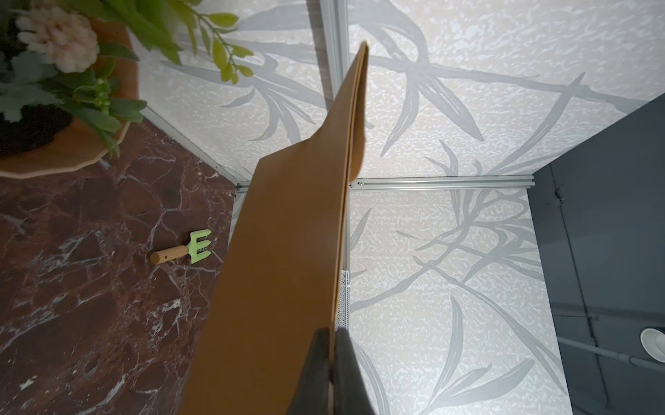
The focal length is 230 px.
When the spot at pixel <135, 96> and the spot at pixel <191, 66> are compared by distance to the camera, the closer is the spot at pixel <135, 96>.
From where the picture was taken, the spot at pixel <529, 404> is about 24.2 inches away.
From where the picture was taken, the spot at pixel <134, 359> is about 16.7 inches away.
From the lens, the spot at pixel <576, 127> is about 20.3 inches away.
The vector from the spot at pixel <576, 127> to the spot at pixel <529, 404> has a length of 25.7 inches.
